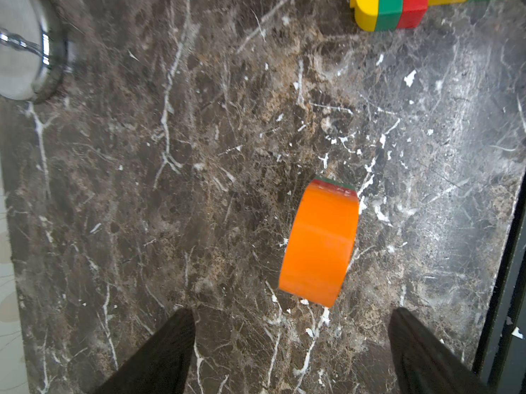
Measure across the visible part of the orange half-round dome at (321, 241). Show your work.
Physical span: about 3.2 cm
Edge pixels: (290, 232), (352, 251)
Span in pixels = sqrt((352 - 290)^2 + (251 - 232)^2) = 65 px
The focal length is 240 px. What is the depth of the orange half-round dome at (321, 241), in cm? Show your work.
Distance from the camera = focal length * physical span / span in pixels = 240 * 3.2 / 65 = 11.8 cm
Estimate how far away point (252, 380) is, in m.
0.33
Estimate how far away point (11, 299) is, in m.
0.44
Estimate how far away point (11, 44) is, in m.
0.31
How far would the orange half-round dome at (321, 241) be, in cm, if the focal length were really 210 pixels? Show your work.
Distance from the camera = focal length * physical span / span in pixels = 210 * 3.2 / 65 = 10.3 cm
